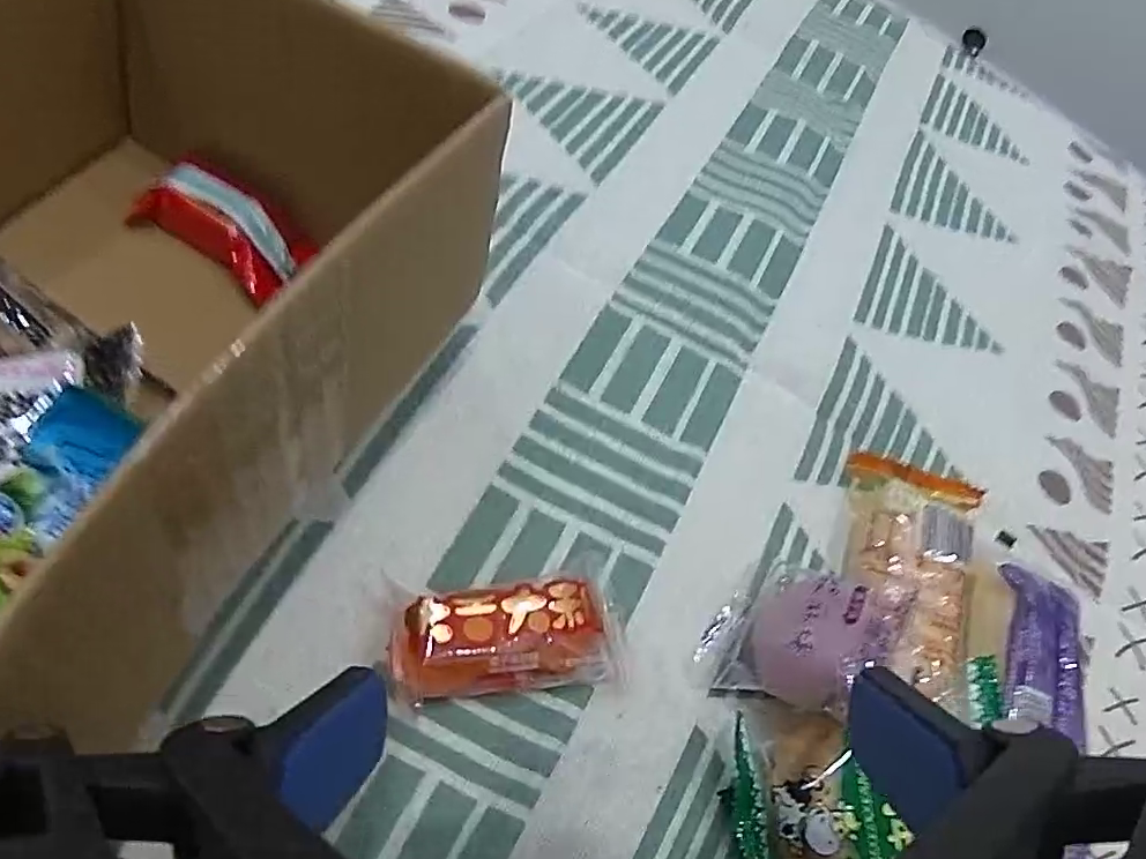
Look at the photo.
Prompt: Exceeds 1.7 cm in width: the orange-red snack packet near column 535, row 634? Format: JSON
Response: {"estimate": true}

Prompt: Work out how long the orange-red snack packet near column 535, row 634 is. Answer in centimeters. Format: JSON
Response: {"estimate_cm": 5.8}

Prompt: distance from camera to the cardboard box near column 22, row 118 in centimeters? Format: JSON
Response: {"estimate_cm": 20.5}

